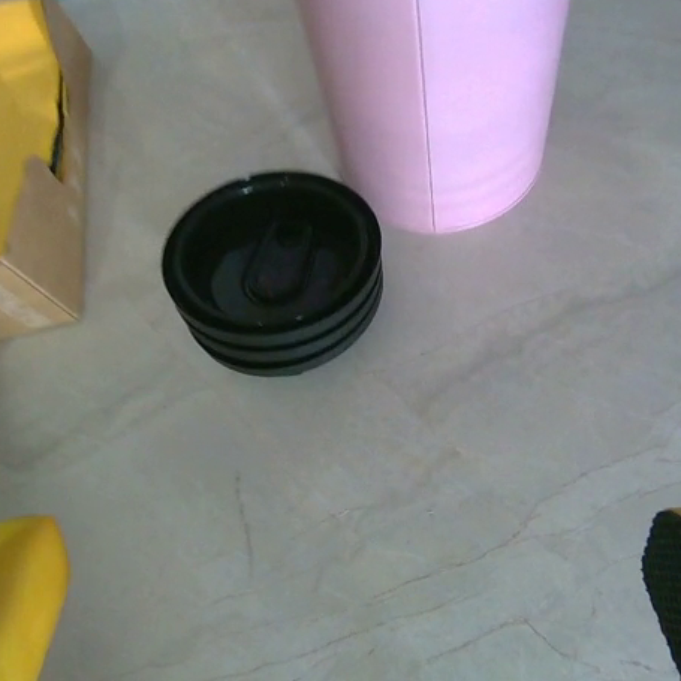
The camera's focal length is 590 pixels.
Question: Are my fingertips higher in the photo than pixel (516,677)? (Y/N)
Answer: Y

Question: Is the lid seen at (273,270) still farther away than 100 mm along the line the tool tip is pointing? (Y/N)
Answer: Y

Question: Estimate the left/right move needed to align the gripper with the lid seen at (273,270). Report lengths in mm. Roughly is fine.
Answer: left by 34

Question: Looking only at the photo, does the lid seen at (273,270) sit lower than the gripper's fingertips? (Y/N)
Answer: N

